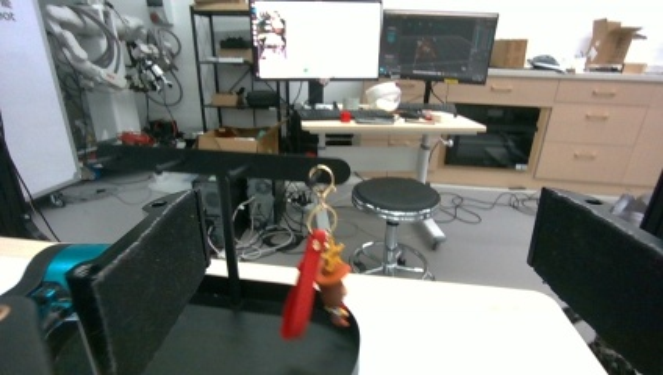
Can you tell how far the keychain at (319, 282) is from the camera?
(A) 31.6cm
(B) 14.5cm
(C) 69.0cm
(D) 150.6cm
A
370cm: is the surface at (316, 39) farther than that from the camera?
(A) Yes
(B) No
B
Checking: how far is the surface at (379, 291) from my camera right now?
(A) 45.5cm
(B) 83.6cm
A
What distance separates the surface at (329, 167) from the camera?
(A) 62.9cm
(B) 92.0cm
(C) 43.0cm
(D) 29.4cm
D
